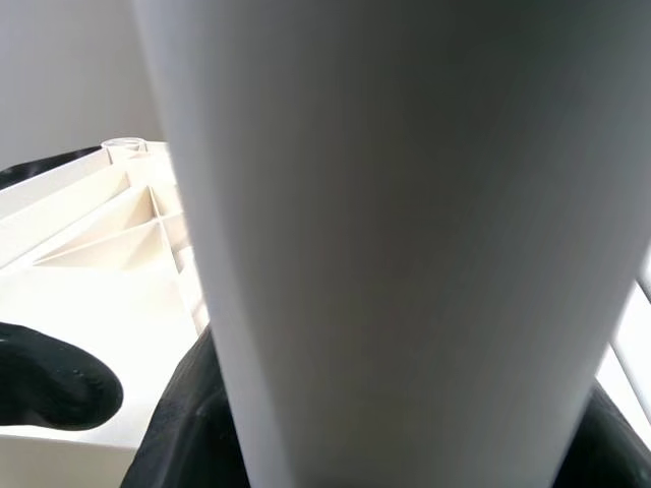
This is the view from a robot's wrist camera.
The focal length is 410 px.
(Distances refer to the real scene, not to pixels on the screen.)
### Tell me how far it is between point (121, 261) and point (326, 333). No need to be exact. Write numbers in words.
Twenty-four centimetres

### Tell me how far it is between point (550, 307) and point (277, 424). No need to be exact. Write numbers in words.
Four centimetres

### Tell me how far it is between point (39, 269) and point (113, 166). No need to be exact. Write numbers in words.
Twenty centimetres

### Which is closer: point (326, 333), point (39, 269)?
Point (326, 333)

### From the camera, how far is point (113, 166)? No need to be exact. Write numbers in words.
Forty-two centimetres

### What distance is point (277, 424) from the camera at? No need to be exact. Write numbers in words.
Six centimetres

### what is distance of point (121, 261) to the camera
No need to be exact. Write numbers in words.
Twenty-six centimetres

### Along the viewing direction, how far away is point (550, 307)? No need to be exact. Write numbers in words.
Five centimetres

